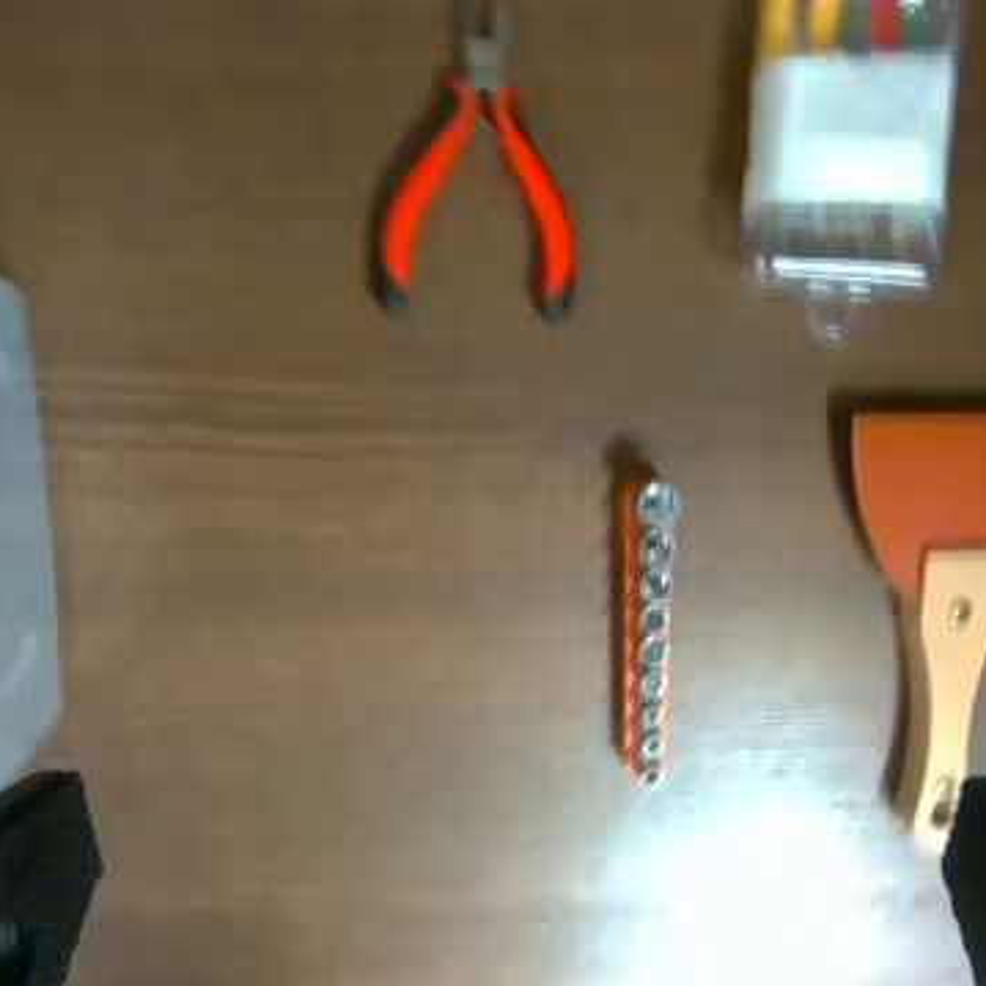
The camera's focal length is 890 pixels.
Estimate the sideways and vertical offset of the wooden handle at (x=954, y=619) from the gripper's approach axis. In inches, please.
The alignment correction needed for the wooden handle at (x=954, y=619) in the gripper's own frame is 6.9 inches to the right and 4.8 inches down.
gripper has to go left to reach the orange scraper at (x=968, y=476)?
No.
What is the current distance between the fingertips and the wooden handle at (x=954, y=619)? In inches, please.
12.4 inches away.
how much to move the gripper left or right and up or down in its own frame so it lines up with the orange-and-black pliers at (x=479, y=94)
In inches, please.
Move the gripper 0.5 inches to the left and 2.7 inches up.
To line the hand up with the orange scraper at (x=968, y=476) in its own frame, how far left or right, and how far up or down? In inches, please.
To line the gripper up with the orange scraper at (x=968, y=476) in its own frame, it should move 7.0 inches to the right and 2.7 inches down.
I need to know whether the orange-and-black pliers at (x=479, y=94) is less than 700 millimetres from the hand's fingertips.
Yes.
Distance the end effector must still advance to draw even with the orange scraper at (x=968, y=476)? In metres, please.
Roughly 0.248 metres.
